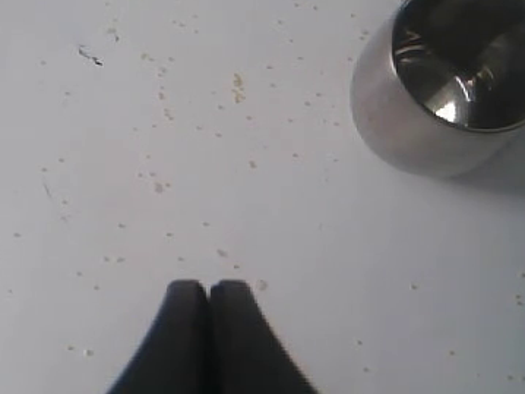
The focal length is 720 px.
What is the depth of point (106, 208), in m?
0.327
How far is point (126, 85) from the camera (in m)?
0.346
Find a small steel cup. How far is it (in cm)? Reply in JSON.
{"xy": [459, 71], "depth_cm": 33.6}
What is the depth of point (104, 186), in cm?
33.0
